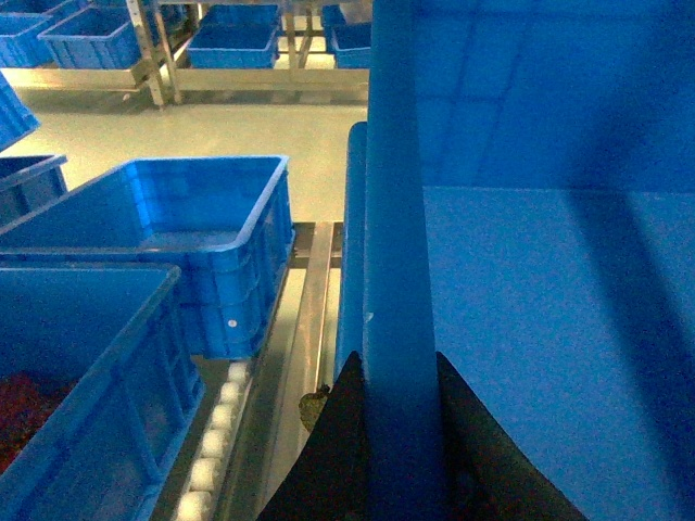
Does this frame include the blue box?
Yep.
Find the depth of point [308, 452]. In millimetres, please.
70
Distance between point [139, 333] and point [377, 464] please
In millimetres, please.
350
